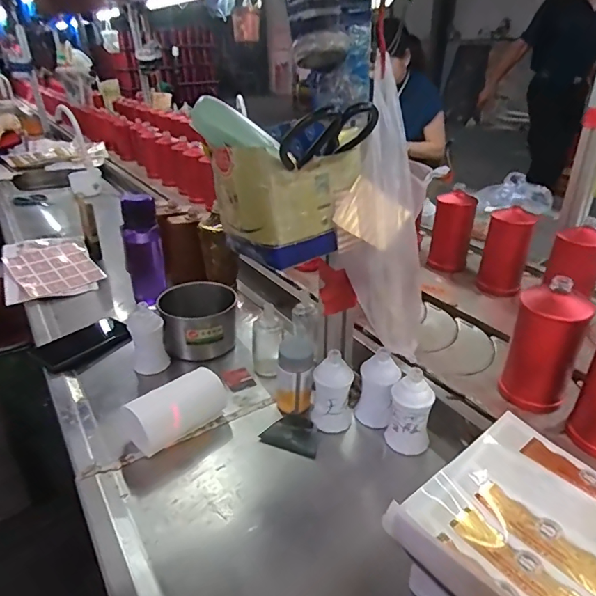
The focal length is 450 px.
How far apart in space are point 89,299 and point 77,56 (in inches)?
42.33

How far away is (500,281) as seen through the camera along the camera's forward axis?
0.965 meters

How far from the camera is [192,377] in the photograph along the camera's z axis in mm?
672

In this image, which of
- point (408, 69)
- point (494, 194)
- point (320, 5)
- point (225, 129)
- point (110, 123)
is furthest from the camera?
point (110, 123)

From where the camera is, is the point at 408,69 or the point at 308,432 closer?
the point at 308,432

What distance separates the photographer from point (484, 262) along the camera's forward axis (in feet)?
3.199

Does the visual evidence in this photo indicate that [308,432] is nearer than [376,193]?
No

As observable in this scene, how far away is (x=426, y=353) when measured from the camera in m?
0.780

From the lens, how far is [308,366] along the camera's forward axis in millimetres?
641

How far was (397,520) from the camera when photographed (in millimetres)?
396

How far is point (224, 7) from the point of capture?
1953 millimetres

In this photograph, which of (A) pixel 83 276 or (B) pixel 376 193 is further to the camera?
(A) pixel 83 276

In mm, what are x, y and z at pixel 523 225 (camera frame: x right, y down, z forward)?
(447, -142, 899)

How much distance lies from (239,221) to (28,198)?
4.582 ft

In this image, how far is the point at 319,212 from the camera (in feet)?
1.689

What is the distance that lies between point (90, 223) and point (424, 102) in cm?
147.7

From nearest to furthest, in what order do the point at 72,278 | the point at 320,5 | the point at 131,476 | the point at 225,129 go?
1. the point at 320,5
2. the point at 225,129
3. the point at 131,476
4. the point at 72,278

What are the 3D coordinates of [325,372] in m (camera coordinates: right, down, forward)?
(0.038, 0.103, 0.633)

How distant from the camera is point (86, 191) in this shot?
1.687m

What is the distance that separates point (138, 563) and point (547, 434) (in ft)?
1.737

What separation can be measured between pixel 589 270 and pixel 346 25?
0.609 metres

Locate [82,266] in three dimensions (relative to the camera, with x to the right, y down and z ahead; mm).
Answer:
(-511, -75, 1078)

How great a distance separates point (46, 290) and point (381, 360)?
779 mm
